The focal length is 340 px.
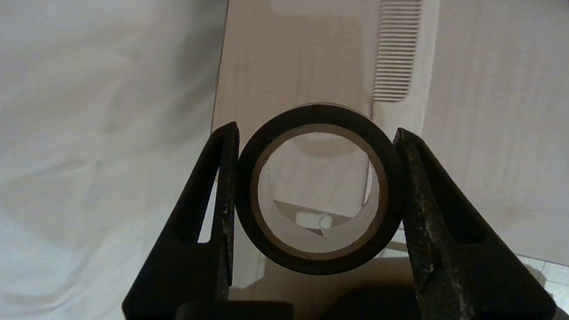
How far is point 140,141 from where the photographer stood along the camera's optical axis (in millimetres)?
201

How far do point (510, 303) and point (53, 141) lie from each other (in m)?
0.187

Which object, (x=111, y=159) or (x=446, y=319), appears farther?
(x=111, y=159)

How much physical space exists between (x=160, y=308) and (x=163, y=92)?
0.161m

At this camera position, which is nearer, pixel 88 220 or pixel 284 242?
pixel 284 242

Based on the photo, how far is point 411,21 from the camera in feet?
0.545

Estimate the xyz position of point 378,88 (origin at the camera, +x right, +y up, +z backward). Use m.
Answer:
(0.050, 0.038, -0.178)

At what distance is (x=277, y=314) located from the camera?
6.1 cm

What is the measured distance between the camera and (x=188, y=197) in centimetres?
9.5

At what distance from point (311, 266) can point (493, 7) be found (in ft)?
0.492

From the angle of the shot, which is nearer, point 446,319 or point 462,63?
point 446,319

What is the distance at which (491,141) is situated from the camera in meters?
0.176

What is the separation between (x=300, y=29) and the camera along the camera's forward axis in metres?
0.176

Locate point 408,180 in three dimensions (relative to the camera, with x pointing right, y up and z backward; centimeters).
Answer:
(3.9, -0.6, -10.5)

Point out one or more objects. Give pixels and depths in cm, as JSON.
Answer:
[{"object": "tape roll", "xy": [249, 195], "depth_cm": 11.6}]

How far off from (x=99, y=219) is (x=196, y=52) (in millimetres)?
116

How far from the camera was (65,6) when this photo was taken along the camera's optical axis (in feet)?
0.484

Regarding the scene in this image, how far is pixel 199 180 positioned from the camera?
101mm
